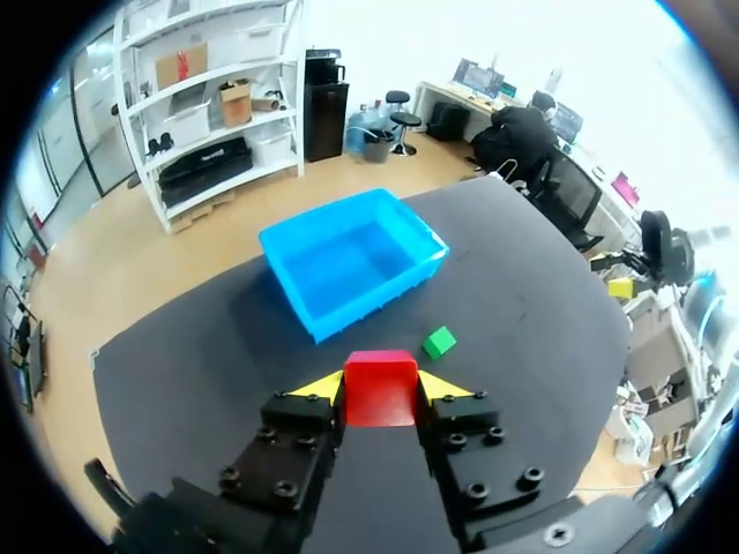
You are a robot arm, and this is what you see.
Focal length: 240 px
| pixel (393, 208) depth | 397 mm |
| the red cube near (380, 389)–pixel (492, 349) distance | 305 mm |
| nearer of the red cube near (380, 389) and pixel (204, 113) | The red cube near (380, 389) |
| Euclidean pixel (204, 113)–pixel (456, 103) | 2593 mm |
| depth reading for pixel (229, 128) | 1007 mm |
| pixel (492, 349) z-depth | 341 mm |
